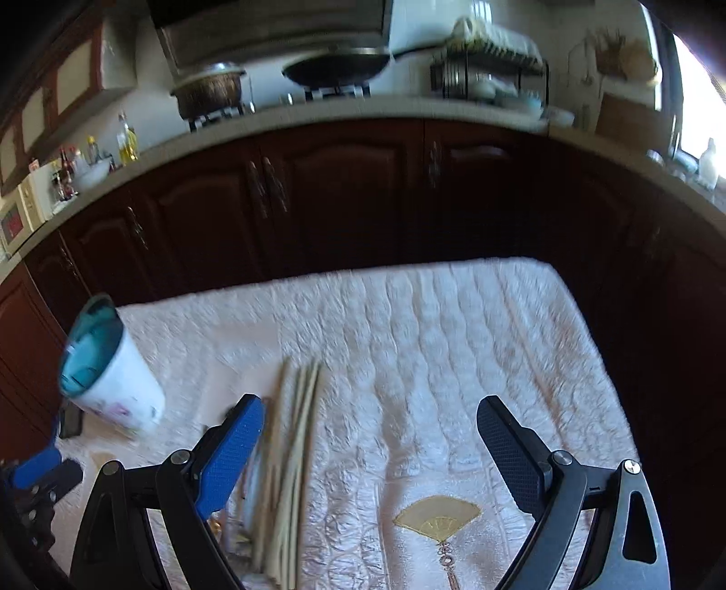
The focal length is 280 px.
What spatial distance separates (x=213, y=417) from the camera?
0.888 ft

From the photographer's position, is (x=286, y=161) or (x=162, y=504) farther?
(x=286, y=161)

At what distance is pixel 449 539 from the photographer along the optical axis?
0.18 meters

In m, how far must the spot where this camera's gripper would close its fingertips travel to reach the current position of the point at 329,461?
0.15

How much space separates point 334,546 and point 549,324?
0.34 metres

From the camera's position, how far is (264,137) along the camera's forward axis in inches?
20.09

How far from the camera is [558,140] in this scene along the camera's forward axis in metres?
0.50

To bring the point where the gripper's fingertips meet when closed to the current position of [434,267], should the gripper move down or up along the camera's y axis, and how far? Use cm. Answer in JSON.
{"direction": "up", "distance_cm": 10.8}

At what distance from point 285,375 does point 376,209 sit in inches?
21.12

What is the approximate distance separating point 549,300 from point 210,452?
398mm

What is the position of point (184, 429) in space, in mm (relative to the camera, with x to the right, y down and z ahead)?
(-209, 124, 258)

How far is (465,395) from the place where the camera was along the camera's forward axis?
0.918 feet

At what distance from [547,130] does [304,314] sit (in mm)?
813

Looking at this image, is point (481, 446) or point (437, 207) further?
point (437, 207)

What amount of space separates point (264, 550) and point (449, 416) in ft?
0.73

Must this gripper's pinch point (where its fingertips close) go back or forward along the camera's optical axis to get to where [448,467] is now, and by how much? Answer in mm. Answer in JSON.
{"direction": "forward", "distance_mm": 95}

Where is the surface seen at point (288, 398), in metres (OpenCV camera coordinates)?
(-0.083, 0.082, 0.288)

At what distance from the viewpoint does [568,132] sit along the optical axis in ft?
1.49

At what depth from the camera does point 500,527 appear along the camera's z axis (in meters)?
0.17

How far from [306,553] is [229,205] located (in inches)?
28.53

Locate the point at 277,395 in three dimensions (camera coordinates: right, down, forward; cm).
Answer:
(-9.6, 8.1, 29.1)

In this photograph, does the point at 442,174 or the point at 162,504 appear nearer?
the point at 162,504

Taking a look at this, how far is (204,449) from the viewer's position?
71 millimetres

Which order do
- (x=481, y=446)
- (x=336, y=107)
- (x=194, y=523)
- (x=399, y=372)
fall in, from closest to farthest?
(x=194, y=523) → (x=481, y=446) → (x=399, y=372) → (x=336, y=107)

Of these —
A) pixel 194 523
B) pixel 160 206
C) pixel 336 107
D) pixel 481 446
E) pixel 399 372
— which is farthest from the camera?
pixel 160 206

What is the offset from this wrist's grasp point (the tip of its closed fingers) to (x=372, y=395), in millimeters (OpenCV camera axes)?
(6, 41, 160)

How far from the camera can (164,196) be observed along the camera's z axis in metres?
0.54
